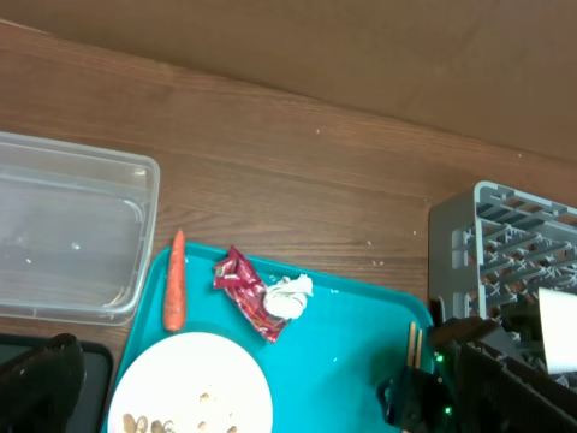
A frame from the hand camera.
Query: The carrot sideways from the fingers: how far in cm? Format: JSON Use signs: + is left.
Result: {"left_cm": 11.8}
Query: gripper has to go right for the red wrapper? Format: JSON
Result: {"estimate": false}
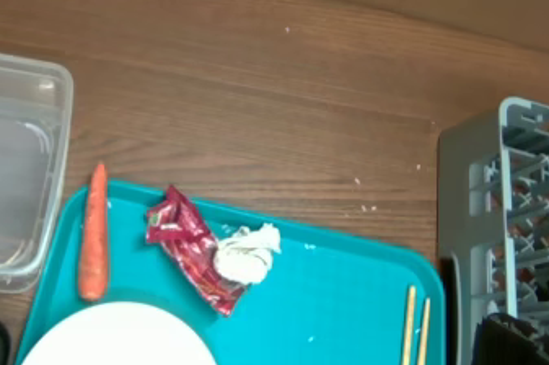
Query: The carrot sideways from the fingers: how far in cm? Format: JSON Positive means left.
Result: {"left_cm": 11.8}
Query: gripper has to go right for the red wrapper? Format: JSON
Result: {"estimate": false}
